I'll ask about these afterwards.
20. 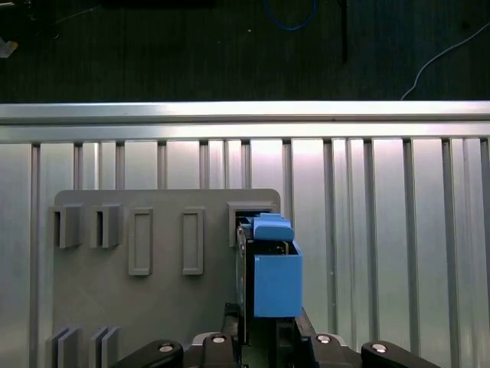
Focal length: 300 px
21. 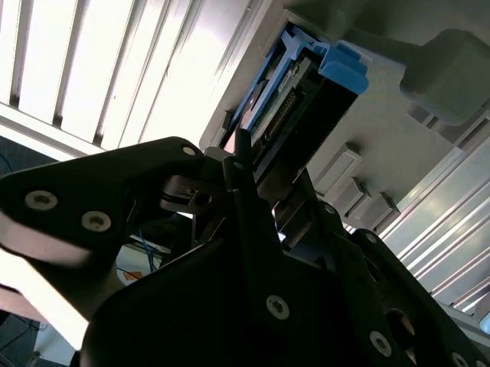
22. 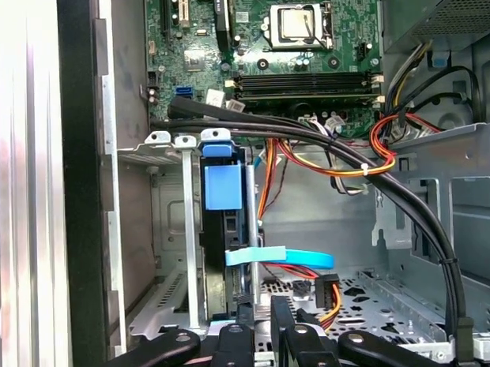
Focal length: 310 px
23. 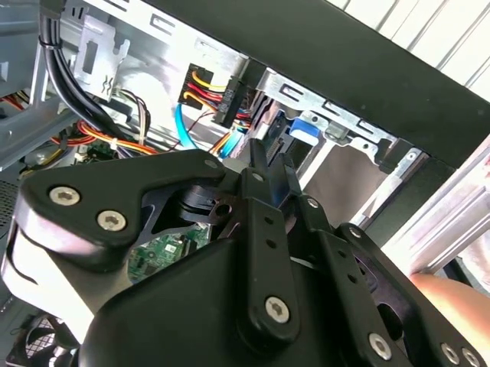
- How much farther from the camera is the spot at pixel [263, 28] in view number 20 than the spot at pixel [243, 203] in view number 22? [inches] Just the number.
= 36.5
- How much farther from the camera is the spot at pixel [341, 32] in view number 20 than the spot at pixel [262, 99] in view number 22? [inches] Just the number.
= 33.3
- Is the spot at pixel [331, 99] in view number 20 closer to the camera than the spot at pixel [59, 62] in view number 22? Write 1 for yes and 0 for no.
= 0
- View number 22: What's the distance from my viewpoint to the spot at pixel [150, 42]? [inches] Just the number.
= 12.7
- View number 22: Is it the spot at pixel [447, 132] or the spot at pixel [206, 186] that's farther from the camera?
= spot at pixel [447, 132]
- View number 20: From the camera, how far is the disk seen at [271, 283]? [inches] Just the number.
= 4.9
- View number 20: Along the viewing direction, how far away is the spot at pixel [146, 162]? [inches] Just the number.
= 11.2
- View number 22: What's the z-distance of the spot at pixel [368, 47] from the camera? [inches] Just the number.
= 12.6
